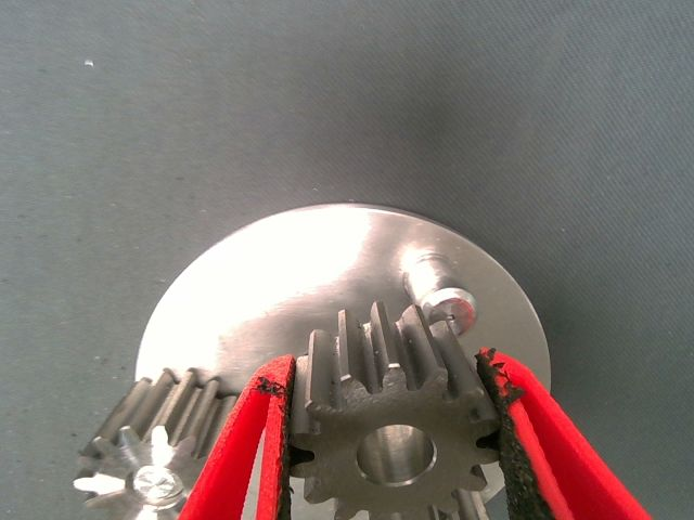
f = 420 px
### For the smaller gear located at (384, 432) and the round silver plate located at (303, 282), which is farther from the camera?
round silver plate

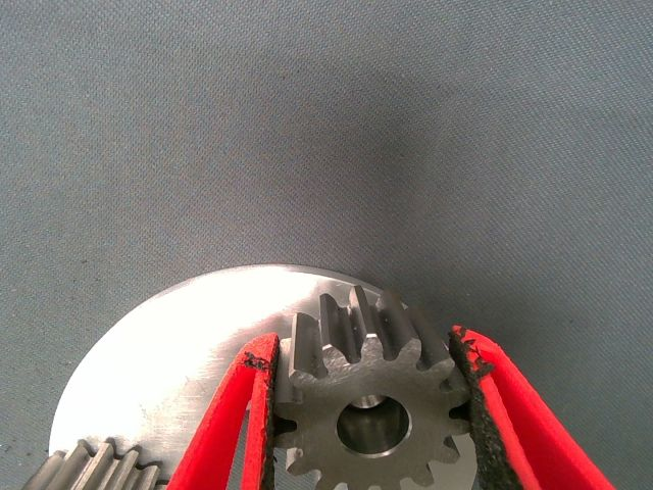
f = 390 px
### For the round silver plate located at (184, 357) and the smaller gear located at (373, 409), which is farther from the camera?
round silver plate

